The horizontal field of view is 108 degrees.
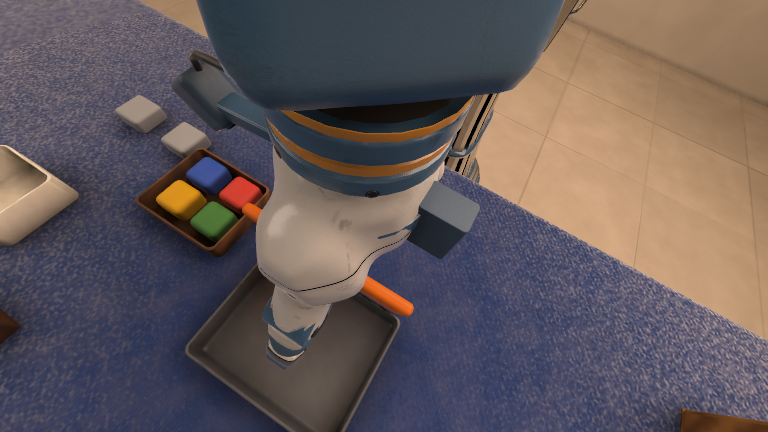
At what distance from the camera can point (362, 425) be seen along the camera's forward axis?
33.9 cm

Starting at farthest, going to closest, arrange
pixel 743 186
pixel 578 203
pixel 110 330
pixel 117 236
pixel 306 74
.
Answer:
1. pixel 743 186
2. pixel 578 203
3. pixel 117 236
4. pixel 110 330
5. pixel 306 74

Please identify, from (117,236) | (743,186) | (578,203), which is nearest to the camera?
(117,236)

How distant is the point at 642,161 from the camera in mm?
1689

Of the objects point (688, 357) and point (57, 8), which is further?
point (57, 8)

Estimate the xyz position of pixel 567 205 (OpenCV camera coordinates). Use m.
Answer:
(0.951, -0.054, 1.472)

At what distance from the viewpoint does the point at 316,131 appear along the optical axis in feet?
0.200

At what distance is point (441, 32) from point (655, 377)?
584mm

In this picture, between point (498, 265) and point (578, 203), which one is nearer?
point (498, 265)

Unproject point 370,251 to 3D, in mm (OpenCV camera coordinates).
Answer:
(-5, 13, 107)

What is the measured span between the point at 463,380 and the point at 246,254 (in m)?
0.346

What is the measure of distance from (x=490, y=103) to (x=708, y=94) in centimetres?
258.0

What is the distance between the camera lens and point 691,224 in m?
1.518

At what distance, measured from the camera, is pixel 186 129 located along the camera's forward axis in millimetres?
461

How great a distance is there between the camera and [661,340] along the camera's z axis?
432 millimetres

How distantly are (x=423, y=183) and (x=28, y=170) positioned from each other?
25.12 inches

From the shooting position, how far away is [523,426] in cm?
35.9

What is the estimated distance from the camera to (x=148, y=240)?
40.4 centimetres

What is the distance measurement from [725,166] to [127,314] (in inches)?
112.10

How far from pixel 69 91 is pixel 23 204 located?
0.265 m

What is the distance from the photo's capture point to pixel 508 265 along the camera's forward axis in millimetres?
456

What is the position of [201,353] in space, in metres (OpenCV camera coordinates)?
(-0.219, 0.165, 0.341)
